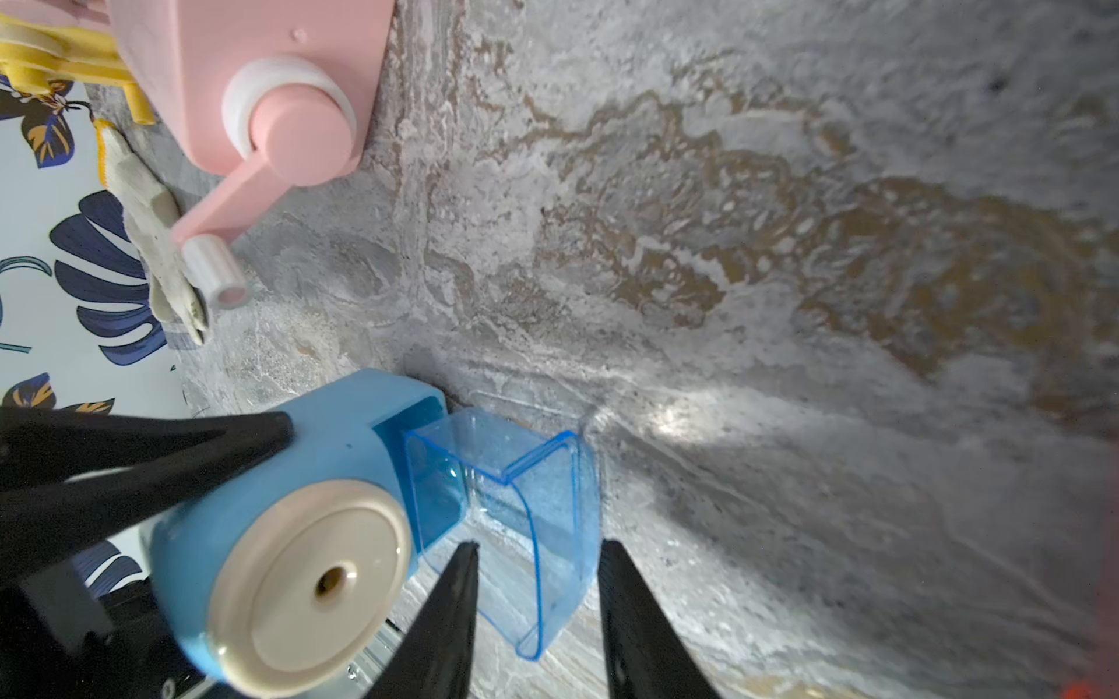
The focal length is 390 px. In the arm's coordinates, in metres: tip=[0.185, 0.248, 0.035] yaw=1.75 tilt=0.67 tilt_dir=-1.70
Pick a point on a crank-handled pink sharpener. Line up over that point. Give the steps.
Crank-handled pink sharpener: pixel (258, 76)
Going straight down, the gripper lands at: (603, 502)
Offset right in the image ≈ -0.089 m
Offset up in the image ≈ 0.111 m
Image right, in the arm's axes = (cos(yaw), sin(yaw)) = (cos(1.75), sin(1.75)) = (-0.178, 0.984)
Image up, in the arm's axes = (-sin(yaw), cos(yaw)) = (-0.984, -0.178)
Move = offset right · image right + offset up · image up = -0.089 · (-0.178, 0.984) + 0.111 · (-0.984, -0.178) = (-0.093, -0.107) m
Target = tip + move = (0.185, 0.248) + (-0.093, -0.107) = (0.092, 0.141) m
Distance to move = √((-0.093)² + (-0.107)²) = 0.142 m
Lined up already (within 0.02 m)? 0.142 ≥ 0.02, so no
